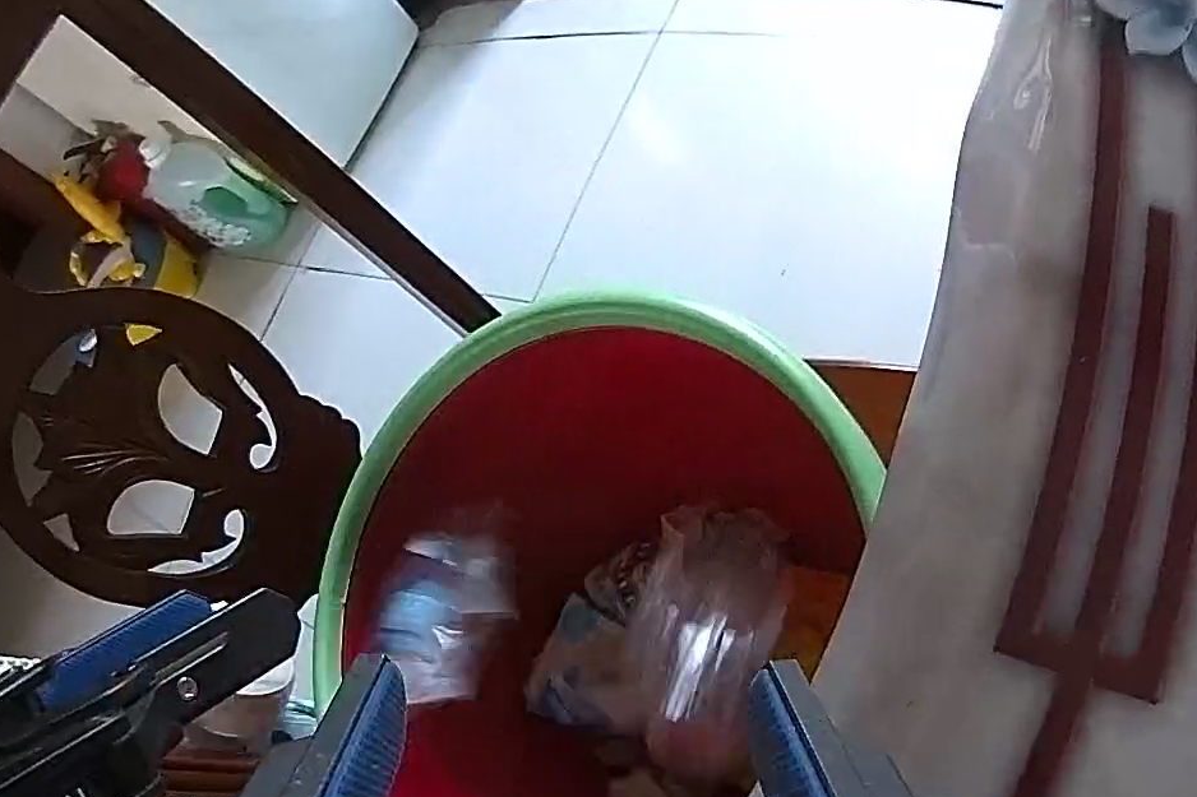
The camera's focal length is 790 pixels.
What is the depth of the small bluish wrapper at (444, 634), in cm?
39.5
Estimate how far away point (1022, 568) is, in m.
0.148
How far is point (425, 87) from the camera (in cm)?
146.9
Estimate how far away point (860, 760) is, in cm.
8.9
